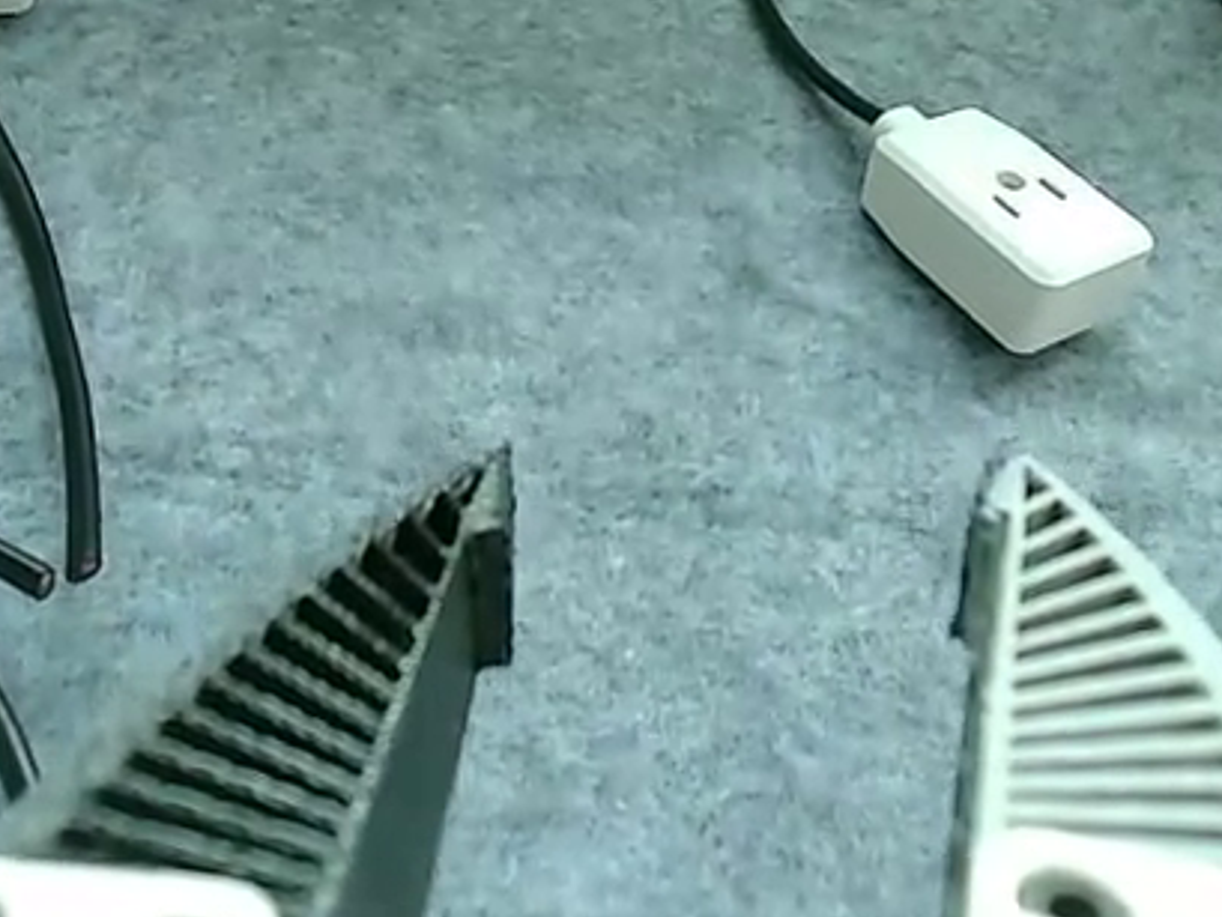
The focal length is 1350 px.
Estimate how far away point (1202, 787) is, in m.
0.086
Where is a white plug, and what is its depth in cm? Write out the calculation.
Position in the image: (978, 207)
Edges: (872, 133), (1113, 315)
Size in the image = √((1113 − 872)² + (315 − 133)²) = 302 px
Real size ≈ 5.5 cm
Distance from the camera = focal length × real size ÷ size in the image = 1350 × 5.5 ÷ 302 = 24.6 cm
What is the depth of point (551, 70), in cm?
28.5
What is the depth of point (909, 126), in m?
0.264
